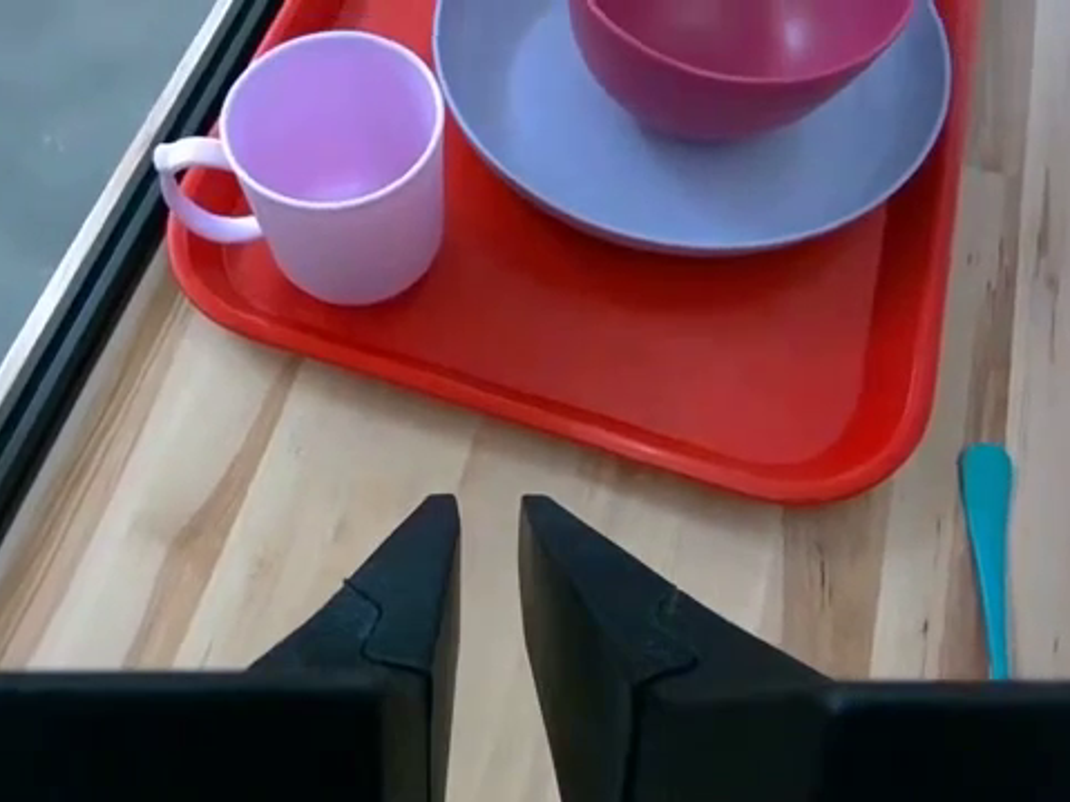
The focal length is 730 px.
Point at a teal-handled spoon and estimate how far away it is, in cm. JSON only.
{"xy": [986, 465], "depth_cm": 30.8}
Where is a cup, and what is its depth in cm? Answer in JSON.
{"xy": [333, 110], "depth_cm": 31.1}
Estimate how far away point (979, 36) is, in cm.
39.7
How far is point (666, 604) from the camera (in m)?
0.071
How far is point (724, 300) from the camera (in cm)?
34.2
